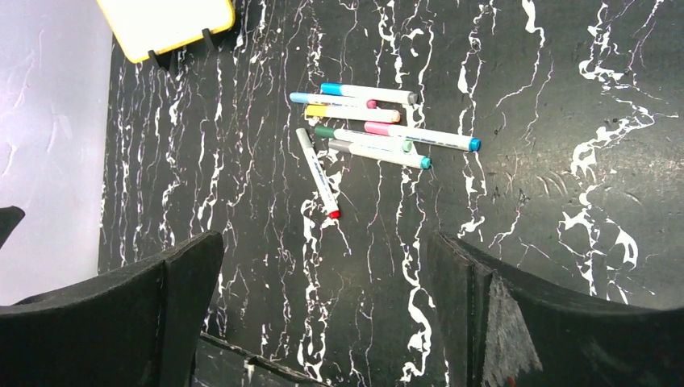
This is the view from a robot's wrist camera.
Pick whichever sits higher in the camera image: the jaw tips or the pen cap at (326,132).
The pen cap at (326,132).
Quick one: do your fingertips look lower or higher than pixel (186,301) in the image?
Higher.
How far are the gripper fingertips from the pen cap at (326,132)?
Approx. 278 millimeters.
